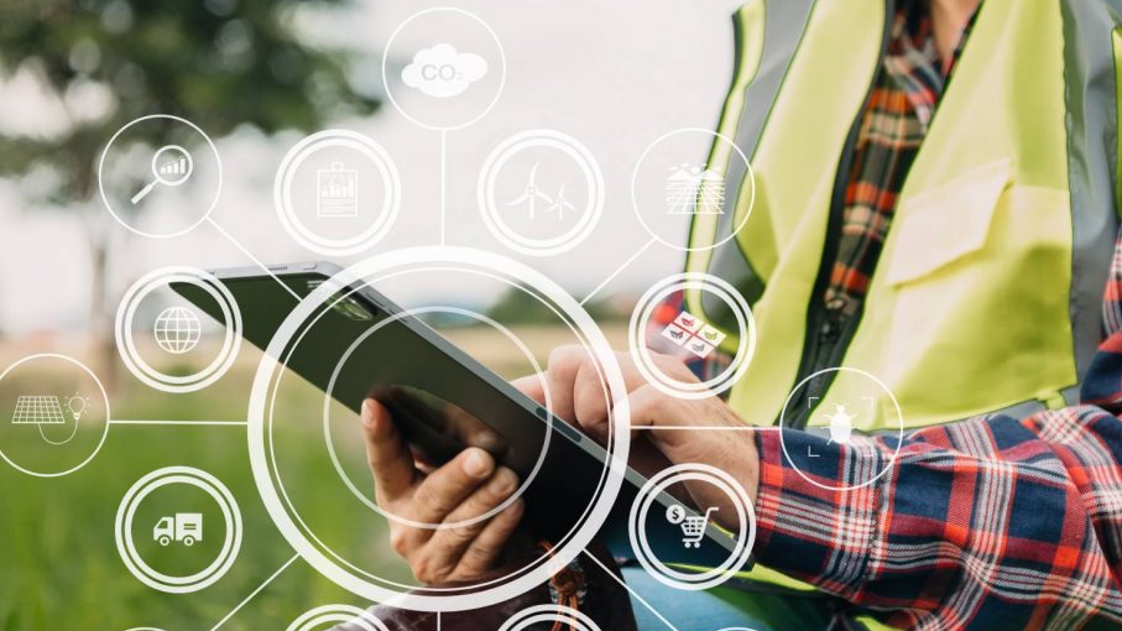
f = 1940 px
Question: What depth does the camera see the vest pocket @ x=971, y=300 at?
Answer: ~86.8 cm

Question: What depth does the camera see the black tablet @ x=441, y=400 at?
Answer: ~80.9 cm

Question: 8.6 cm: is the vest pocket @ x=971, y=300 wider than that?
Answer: yes

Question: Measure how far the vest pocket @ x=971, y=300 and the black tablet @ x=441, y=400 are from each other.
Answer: ~24.5 cm

